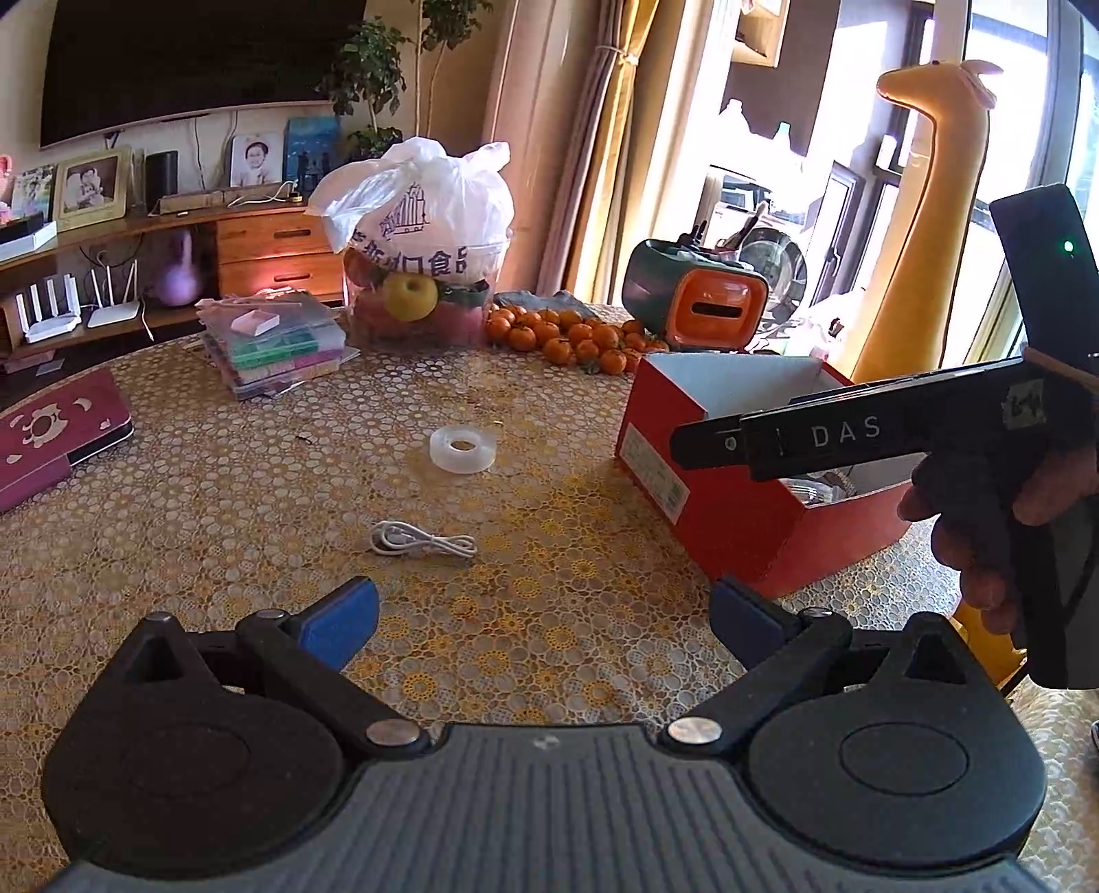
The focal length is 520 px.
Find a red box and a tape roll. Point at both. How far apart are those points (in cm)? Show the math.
Red box: at (753, 532), depth ≈ 33.3 cm
Tape roll: at (474, 454), depth ≈ 44.6 cm
Offset in the image plane ≈ 21.2 cm
Depth offset = 44.6 − 33.3 = 11.3 cm
Distance = √(offset in the image plane² + depth offset²) = √(21.2² + 11.3²) = 24.0 cm
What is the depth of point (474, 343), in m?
0.646
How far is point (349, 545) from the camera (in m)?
0.348
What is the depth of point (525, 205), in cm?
161.1
